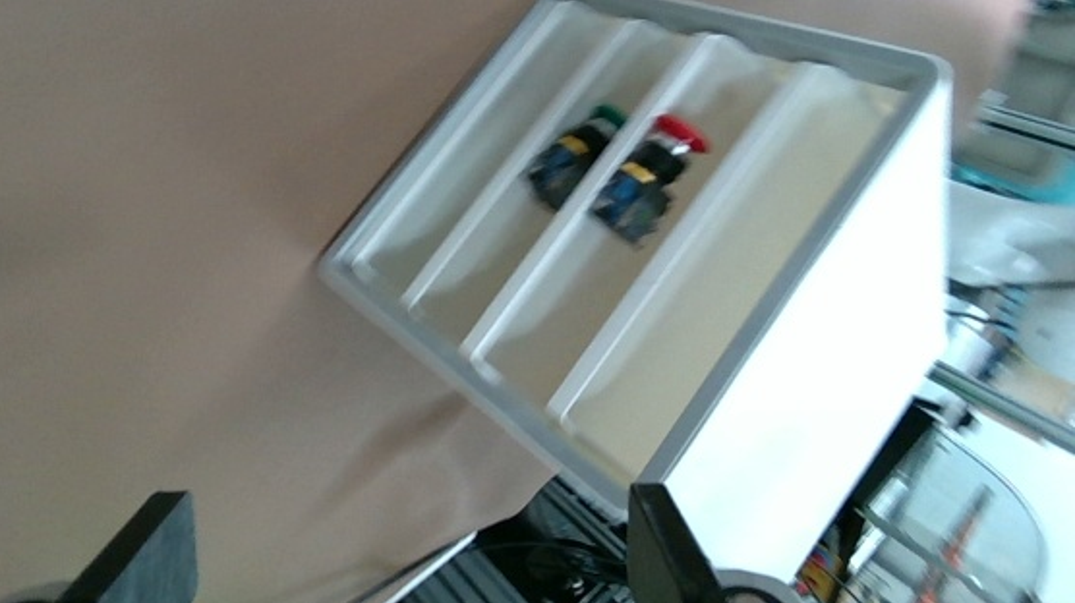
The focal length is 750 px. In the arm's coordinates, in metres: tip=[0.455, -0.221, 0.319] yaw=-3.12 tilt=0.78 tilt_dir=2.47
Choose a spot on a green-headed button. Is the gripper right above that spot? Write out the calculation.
Green-headed button: pixel (577, 155)
Spot straight below the gripper: (56, 88)
Gap right in the image ≈ 0.272 m
Gap up in the image ≈ -0.084 m
Image right, in the arm's axes = (cos(yaw), sin(yaw)) = (cos(-3.12), sin(-3.12)) = (-1.000, -0.022)
Image up, in the arm's axes = (-sin(yaw), cos(yaw)) = (0.022, -1.000)
Move = gap right × image right + gap up × image up = 0.272 × (-1.000, -0.022) + (-0.084) × (0.022, -1.000) = (-0.274, 0.078) m
Target = tip + move = (0.455, -0.221) + (-0.274, 0.078) = (0.181, -0.143) m
Distance to move = √((-0.274)² + 0.078²) = 0.285 m
Lined up (within 0.02 m)? 0.285 ≥ 0.02, so no
